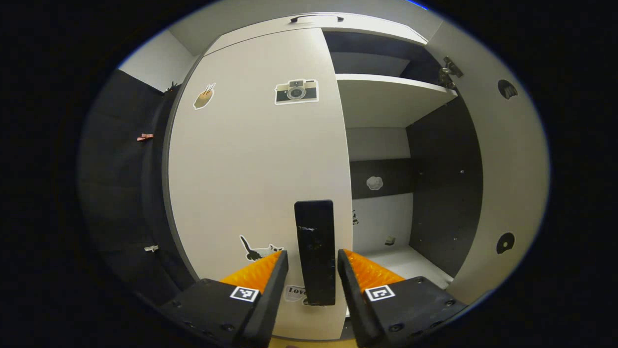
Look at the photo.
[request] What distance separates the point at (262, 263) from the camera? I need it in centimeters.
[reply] Approximately 11.1 centimeters.
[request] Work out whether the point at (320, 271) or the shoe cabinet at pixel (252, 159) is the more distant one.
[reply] The shoe cabinet at pixel (252, 159) is further away.
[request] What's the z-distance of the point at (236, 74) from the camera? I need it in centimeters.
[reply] About 16.9 centimeters from the camera.
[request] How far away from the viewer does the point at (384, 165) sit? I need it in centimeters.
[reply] Approximately 44.2 centimeters.
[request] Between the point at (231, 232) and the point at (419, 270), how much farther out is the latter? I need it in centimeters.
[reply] Approximately 10.4 centimeters.
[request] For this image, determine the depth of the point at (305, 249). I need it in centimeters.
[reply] 11.8 centimeters from the camera.
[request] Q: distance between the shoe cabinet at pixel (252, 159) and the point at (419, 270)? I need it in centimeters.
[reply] My estimate is 47.8 centimeters.
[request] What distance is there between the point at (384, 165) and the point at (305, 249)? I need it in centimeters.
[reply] I get 41.1 centimeters.
